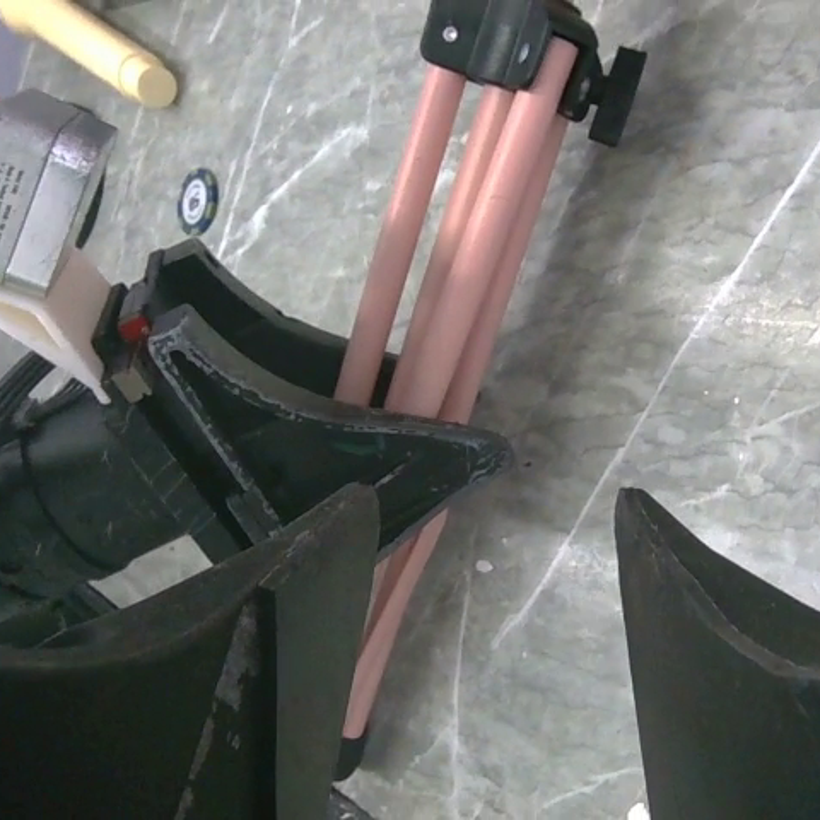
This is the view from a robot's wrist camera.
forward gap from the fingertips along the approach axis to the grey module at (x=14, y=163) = 7 cm
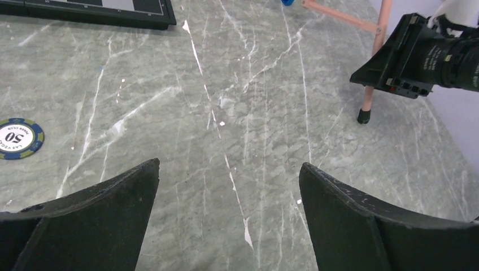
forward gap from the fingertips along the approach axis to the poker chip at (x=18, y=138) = 5 cm
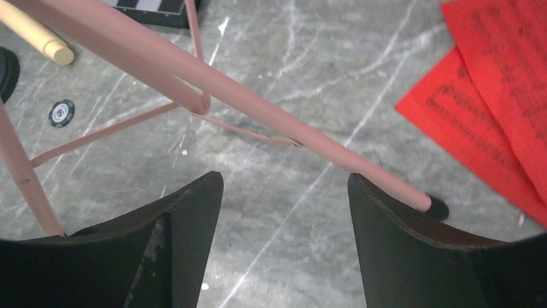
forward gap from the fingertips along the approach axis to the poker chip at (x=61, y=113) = 20 cm
